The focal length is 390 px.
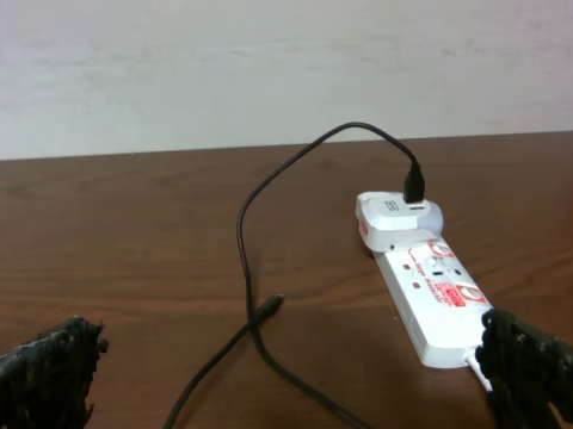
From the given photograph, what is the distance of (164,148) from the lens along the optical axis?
59.9cm

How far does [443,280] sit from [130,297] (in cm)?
26.6

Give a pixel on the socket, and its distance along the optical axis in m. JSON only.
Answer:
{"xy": [432, 297], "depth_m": 0.295}

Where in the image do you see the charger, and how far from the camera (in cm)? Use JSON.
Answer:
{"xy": [241, 238], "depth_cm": 40.7}

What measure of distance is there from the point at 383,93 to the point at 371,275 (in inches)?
13.27

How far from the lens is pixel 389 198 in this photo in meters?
0.354

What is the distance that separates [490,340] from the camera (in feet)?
0.307

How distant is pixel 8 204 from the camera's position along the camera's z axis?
1.606ft

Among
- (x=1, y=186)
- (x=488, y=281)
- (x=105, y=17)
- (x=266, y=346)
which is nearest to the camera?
(x=266, y=346)

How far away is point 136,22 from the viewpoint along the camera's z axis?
50.2 centimetres

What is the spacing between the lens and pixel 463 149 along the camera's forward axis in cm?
58.4

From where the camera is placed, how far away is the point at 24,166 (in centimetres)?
58.6

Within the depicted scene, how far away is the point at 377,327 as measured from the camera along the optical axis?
0.305 m

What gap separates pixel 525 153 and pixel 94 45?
0.623 m

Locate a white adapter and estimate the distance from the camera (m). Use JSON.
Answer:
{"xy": [393, 217], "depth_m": 0.335}

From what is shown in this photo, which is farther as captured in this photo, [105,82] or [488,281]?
[105,82]

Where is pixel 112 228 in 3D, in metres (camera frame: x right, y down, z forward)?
(-0.197, 0.016, 0.434)

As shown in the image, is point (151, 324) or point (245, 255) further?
point (245, 255)

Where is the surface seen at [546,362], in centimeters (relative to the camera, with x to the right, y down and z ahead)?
(4.9, 2.8, 7.4)

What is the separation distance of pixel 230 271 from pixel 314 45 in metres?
0.349
